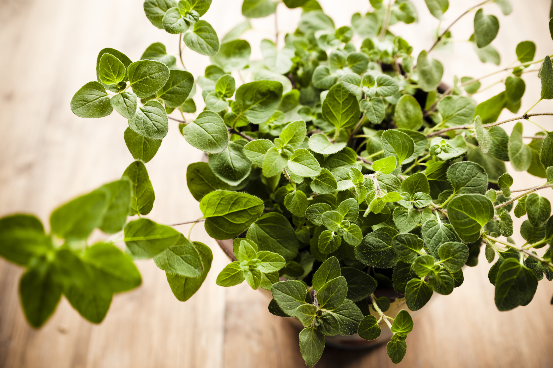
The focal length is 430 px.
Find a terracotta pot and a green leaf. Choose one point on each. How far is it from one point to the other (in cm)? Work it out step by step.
Terracotta pot: at (341, 338), depth ≈ 25.4 cm
Green leaf: at (40, 293), depth ≈ 12.4 cm
Difference in the image plane ≈ 12.3 cm
Depth difference = 25.4 − 12.4 = 13.0 cm
Straight-line distance = √(difference in the image plane² + depth difference²) = √(12.3² + 13.0²) = 17.9 cm
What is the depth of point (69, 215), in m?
0.125
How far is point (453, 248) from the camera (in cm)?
16.3
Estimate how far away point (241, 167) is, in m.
0.198
